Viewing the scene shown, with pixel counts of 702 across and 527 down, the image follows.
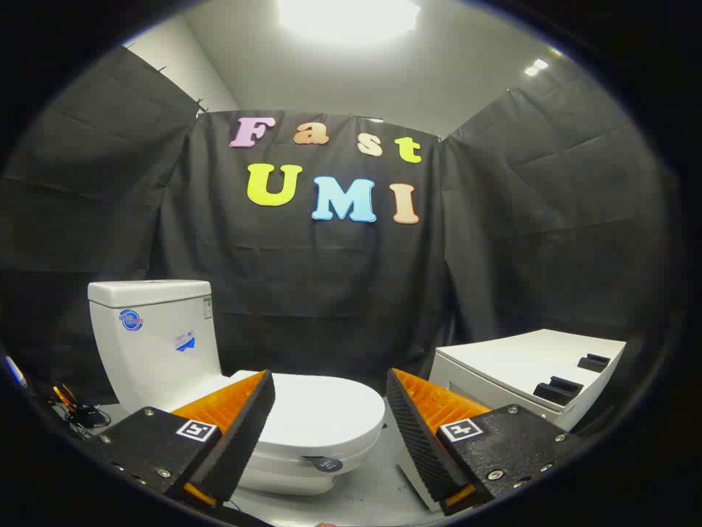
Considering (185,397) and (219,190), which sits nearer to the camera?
(185,397)

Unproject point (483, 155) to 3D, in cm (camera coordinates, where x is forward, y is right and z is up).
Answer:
(110.7, 77.9, 72.6)

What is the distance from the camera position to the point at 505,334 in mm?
891

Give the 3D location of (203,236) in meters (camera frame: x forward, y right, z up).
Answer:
(1.073, -0.762, 0.173)

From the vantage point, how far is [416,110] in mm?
2145

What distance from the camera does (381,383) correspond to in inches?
48.28

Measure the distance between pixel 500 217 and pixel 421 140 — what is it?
936 mm

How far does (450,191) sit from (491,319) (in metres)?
0.906

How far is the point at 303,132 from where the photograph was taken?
1.336m

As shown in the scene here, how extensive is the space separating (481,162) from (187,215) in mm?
1679

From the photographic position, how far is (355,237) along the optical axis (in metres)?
1.286

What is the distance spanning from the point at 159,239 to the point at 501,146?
6.355 ft

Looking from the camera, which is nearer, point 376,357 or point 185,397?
point 185,397

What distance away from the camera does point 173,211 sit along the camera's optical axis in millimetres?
1013

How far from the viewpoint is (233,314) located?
3.504 ft

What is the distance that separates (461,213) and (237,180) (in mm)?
1283

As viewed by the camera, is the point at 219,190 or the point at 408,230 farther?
the point at 408,230

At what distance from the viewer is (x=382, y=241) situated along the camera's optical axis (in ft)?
4.344

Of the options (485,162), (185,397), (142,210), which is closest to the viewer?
(185,397)

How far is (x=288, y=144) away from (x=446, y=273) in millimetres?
1303

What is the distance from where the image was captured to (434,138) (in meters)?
1.492

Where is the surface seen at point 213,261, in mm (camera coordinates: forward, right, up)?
(1077, -698, 17)

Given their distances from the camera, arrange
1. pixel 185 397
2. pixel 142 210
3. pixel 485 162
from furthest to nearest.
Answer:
1. pixel 485 162
2. pixel 142 210
3. pixel 185 397
